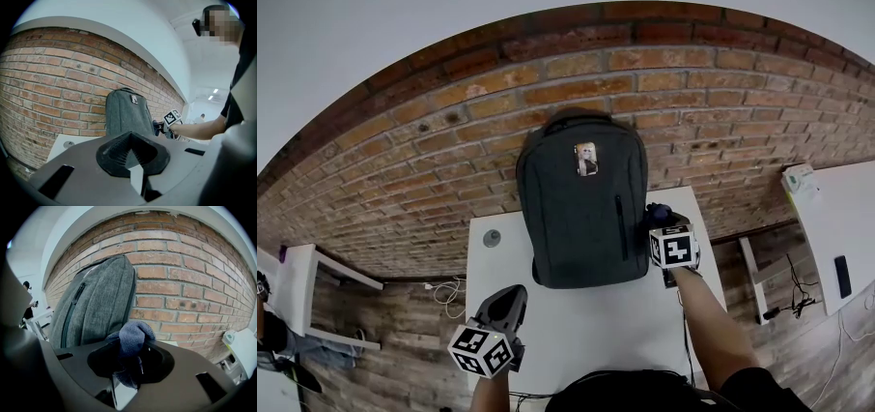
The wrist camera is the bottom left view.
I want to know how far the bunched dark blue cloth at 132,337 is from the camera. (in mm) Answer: 75 millimeters
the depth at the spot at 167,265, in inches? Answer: 7.0 inches
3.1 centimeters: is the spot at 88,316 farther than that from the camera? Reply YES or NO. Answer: YES
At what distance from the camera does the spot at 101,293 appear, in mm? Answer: 90 millimeters
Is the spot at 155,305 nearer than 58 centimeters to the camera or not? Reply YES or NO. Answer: YES
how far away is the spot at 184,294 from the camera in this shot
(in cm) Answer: 19.1 centimeters
